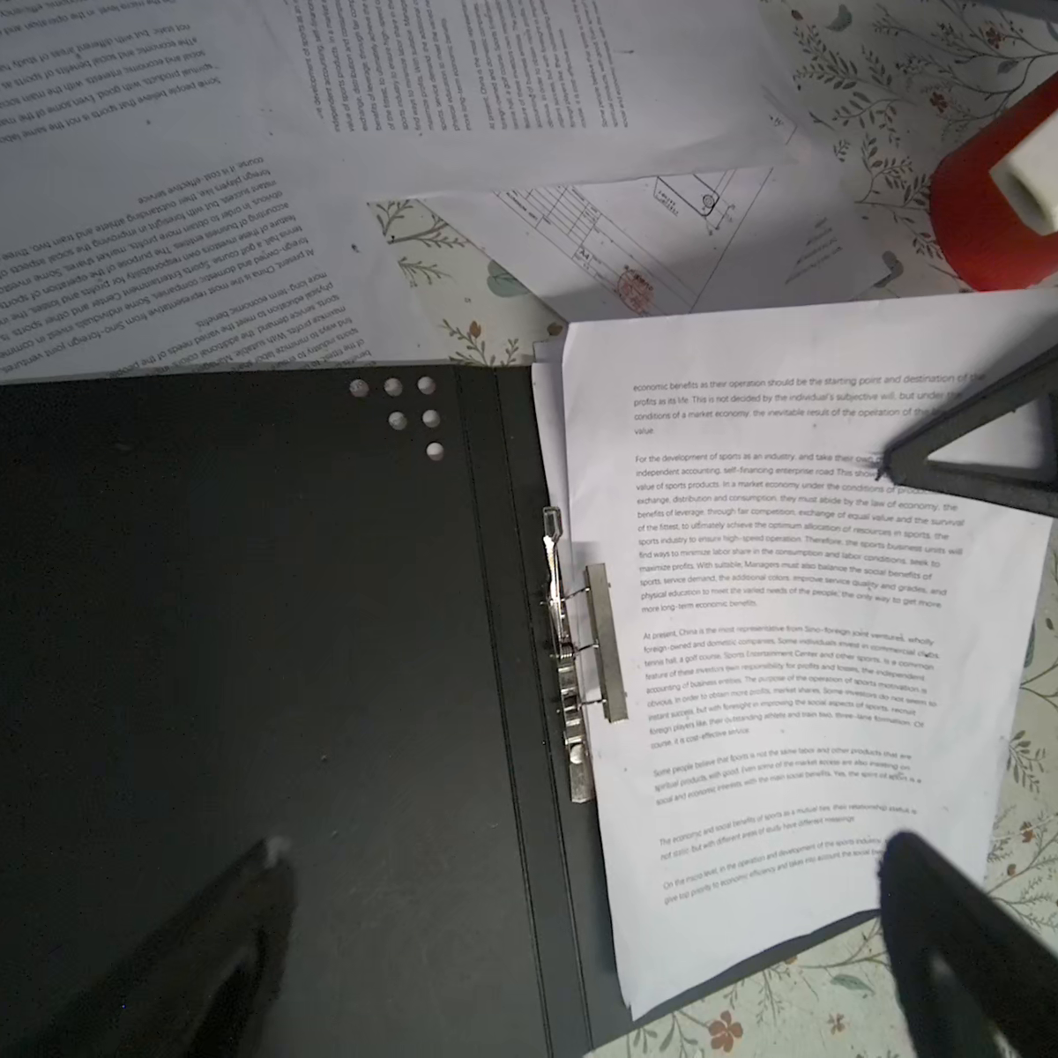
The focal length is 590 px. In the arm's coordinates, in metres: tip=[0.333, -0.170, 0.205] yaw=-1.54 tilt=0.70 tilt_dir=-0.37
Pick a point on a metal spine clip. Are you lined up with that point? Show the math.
Metal spine clip: at (564, 651)
Going straight down, the gripper lands at: (451, 720)
Error right in the picture ≈ 0.052 m
Error up in the picture ≈ 0.028 m
Picture right, in the arm's axes = (cos(yaw), sin(yaw)) = (cos(-1.54), sin(-1.54)) = (0.031, -1.000)
Picture up, in the arm's axes = (-sin(yaw), cos(yaw)) = (1.000, 0.031)
Move = error right × picture right + error up × picture up = 0.052 × (0.031, -1.000) + 0.028 × (1.000, 0.031) = (0.030, -0.051) m
New position = tip + move = (0.333, -0.170) + (0.030, -0.051) = (0.363, -0.221) m
Length of the move = √(0.030² + (-0.051)²) = 0.059 m
Lined up (within 0.02 m)? 0.059 ≥ 0.02, so no
